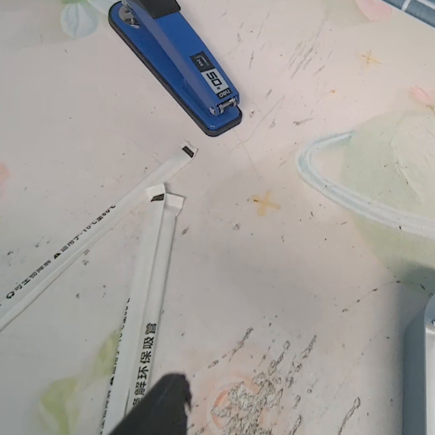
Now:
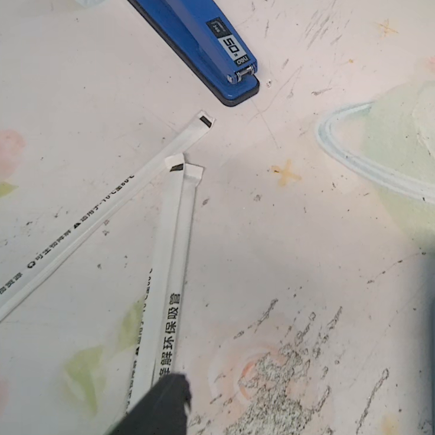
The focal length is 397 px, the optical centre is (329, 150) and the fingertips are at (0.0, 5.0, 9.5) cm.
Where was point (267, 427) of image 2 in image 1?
out of view
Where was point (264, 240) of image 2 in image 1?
[242, 269]
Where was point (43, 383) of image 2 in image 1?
[17, 414]
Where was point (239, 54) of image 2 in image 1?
[221, 87]
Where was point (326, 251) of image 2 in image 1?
[302, 280]
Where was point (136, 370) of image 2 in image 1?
[109, 400]
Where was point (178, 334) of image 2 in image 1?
[152, 363]
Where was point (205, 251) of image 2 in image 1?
[182, 280]
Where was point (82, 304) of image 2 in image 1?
[59, 334]
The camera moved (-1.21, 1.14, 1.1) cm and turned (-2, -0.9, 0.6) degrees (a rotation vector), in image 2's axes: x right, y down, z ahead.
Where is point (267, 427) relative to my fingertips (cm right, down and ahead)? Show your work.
Match in image 1: out of view, so can't triangulate
Depth by eye ≈ 22.2 cm
Right of the camera ≈ -3.4 cm
Down from the camera ≈ 14.4 cm
Offset = (right, down, depth) − fingertips = (-3.4, 14.4, 22.2) − (0.0, 5.0, 9.5) = (-3.4, 9.4, 12.7) cm
If I closed now, would that point be between the fingertips? no
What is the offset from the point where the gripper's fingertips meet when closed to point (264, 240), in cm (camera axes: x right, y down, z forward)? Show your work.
Match in image 1: (242, 269)
Lens distortion: small, but non-square pixels can throw off triangulation
Depth by eye ≈ 27.3 cm
Right of the camera ≈ -4.4 cm
Down from the camera ≈ 5.7 cm
Offset = (right, down, depth) − fingertips = (-4.4, 5.7, 27.3) − (0.0, 5.0, 9.5) = (-4.4, 0.7, 17.8) cm
If I closed now, would that point be between the fingertips? no
